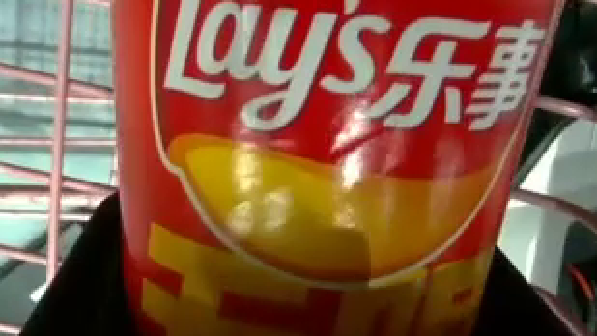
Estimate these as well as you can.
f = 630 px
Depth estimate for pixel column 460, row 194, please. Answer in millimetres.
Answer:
62
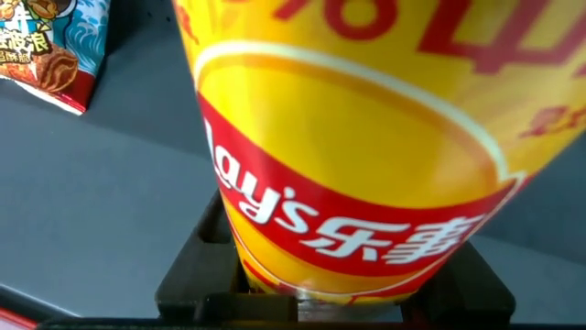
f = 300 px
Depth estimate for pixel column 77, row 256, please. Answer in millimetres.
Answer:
198
